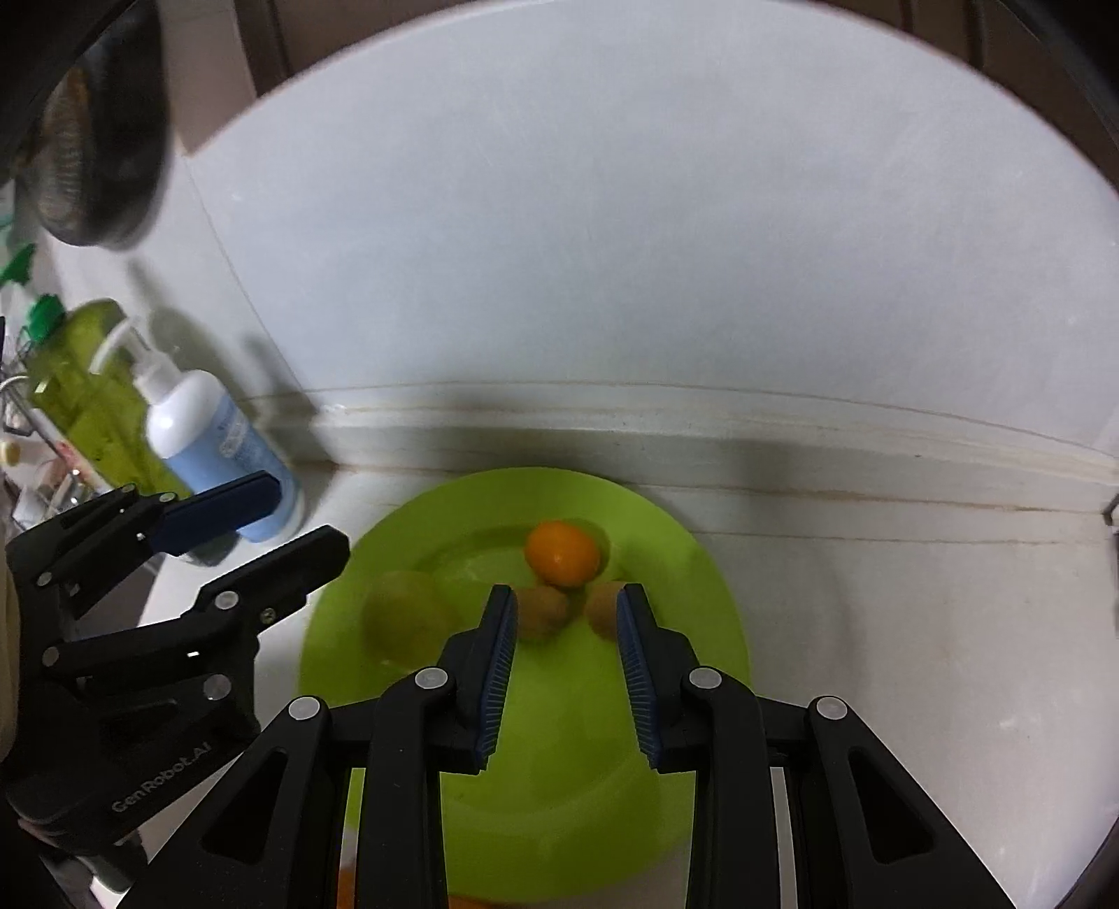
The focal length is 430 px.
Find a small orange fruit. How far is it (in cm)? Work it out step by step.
Pixel: (561, 554)
Edge pixels: (535, 527), (588, 580)
Size in the image = √((588 - 535)² + (580 - 527)²) = 75 px
True size ≈ 3.5 cm
Distance from the camera = focal length × true size / size in the image = 430 × 3.5 / 75 = 20.1 cm
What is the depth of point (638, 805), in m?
0.138
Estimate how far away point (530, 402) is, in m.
0.231
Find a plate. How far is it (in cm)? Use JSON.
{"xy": [568, 812], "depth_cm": 14.3}
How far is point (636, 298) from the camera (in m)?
0.172
